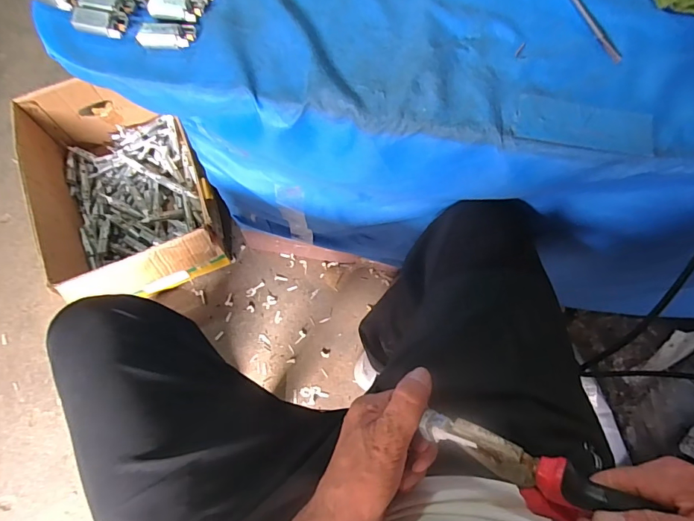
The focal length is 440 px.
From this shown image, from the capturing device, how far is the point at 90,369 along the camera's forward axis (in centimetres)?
40.6

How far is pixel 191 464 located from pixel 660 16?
579 mm

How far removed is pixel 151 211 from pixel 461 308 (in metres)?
0.80

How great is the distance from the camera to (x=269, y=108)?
373 millimetres

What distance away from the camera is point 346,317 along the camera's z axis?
950 mm

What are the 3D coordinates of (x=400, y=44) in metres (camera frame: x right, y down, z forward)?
(0.048, -0.193, 0.388)

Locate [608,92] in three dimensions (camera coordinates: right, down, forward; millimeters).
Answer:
(225, -144, 374)

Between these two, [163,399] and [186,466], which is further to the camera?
[163,399]

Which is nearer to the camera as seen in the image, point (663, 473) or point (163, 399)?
point (663, 473)

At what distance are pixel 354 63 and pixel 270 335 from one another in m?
0.67

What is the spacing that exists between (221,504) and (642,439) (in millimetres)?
833

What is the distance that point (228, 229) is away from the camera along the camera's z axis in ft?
3.28

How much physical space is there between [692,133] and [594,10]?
0.15 metres

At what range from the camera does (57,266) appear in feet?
2.65

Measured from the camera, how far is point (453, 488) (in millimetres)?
328

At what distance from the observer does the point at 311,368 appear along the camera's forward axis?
0.92 m

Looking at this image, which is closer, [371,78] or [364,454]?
[364,454]

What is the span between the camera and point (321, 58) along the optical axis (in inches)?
14.78

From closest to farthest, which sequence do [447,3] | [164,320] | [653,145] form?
[653,145], [447,3], [164,320]

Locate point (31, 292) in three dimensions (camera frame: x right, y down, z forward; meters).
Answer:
(-0.692, 0.070, 0.955)

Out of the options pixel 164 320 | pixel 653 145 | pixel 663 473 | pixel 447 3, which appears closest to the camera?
pixel 663 473

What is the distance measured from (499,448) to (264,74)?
341 mm

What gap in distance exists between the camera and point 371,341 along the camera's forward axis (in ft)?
2.71
